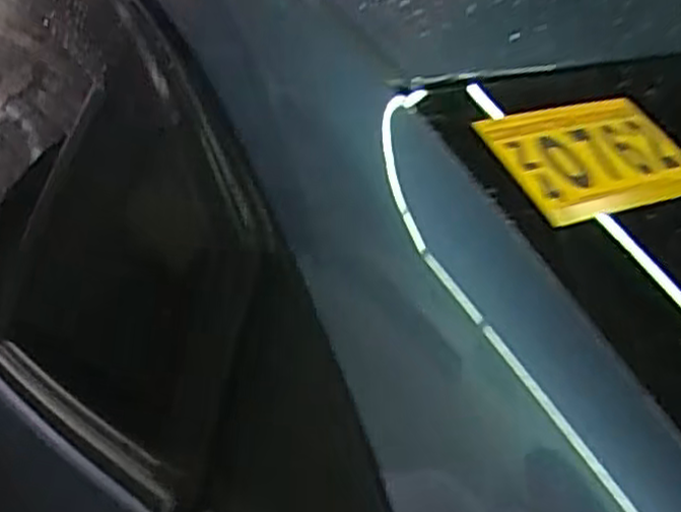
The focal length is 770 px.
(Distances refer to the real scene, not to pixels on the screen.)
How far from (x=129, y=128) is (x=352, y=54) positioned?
0.24m

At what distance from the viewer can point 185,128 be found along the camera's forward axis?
650mm

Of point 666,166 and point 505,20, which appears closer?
point 666,166

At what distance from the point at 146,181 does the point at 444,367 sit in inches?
14.23

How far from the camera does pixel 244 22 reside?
67.4 centimetres

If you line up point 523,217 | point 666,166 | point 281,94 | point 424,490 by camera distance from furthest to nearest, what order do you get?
1. point 424,490
2. point 281,94
3. point 666,166
4. point 523,217

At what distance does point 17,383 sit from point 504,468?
48.7 cm

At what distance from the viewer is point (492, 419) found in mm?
801

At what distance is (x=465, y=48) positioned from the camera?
0.71 m

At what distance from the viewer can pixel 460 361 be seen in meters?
0.78

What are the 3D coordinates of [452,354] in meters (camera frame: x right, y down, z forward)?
(0.113, 0.099, 0.783)

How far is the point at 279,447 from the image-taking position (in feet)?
3.31

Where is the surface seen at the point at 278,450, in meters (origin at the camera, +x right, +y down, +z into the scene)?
(-0.082, 0.258, 1.010)

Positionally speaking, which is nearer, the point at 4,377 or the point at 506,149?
the point at 506,149

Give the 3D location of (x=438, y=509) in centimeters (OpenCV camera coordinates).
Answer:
(10.9, 28.0, 85.0)

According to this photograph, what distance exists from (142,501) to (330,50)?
38.0 cm

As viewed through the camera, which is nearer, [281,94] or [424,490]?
[281,94]

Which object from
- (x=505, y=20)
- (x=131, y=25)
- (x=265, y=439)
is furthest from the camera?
(x=265, y=439)

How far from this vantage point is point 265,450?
101.7 centimetres

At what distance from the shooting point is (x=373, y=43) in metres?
0.59

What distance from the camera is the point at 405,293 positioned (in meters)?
0.78

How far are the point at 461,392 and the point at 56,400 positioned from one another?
1.354ft

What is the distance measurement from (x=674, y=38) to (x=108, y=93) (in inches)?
20.19
